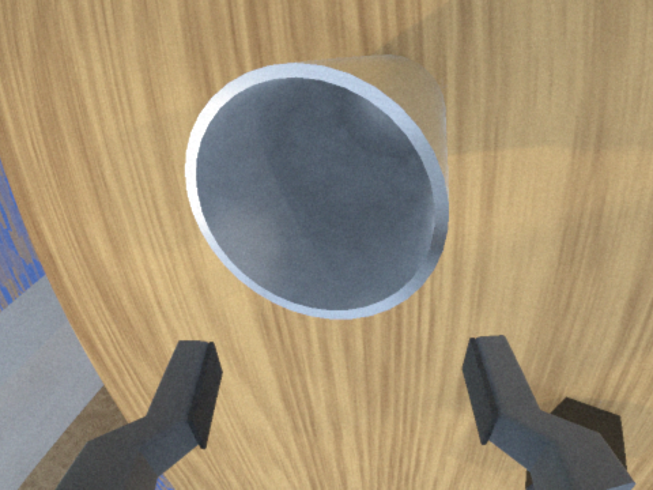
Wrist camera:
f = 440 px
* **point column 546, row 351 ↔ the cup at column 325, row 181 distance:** 15 cm
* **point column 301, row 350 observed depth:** 27 cm
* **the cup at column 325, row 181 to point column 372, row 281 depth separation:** 4 cm
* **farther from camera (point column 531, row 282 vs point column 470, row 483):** point column 470, row 483
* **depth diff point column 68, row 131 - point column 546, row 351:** 4 cm
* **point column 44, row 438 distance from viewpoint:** 126 cm
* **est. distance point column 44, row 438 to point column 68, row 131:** 154 cm
